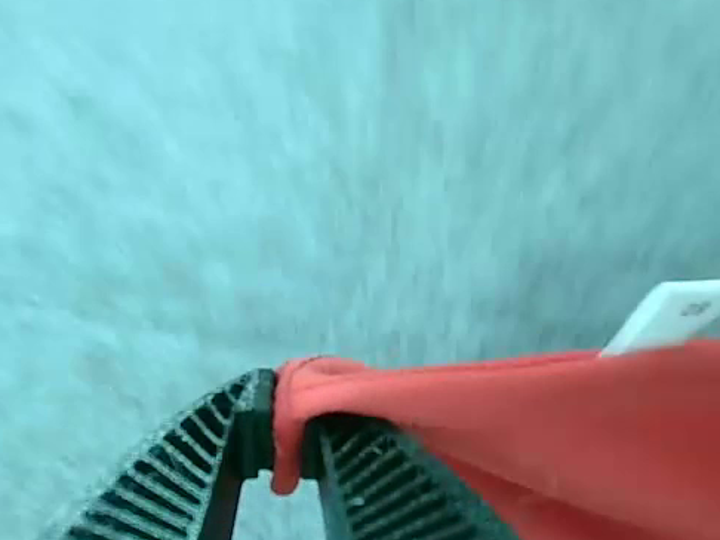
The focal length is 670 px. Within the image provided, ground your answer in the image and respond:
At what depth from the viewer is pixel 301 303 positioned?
1.013 feet

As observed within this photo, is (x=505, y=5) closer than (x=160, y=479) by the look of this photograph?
No

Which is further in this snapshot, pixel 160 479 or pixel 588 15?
pixel 588 15

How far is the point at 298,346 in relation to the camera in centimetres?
30.5

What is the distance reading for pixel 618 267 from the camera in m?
0.303

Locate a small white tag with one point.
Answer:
(674, 313)

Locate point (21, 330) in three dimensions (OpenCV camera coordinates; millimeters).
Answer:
(-163, 29, 316)

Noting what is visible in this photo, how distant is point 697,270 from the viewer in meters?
0.300

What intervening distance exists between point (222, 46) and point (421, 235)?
13.8 centimetres

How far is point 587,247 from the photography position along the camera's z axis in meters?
0.305

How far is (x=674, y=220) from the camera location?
30.5cm

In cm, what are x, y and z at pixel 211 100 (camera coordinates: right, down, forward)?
(-7.4, -8.4, 33.1)

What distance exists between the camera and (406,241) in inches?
12.25

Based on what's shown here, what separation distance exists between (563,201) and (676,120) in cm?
6.2

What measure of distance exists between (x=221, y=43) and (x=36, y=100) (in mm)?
99

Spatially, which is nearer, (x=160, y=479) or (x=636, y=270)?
(x=160, y=479)

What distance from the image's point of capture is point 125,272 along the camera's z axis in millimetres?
318

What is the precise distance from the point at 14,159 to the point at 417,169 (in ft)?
0.662
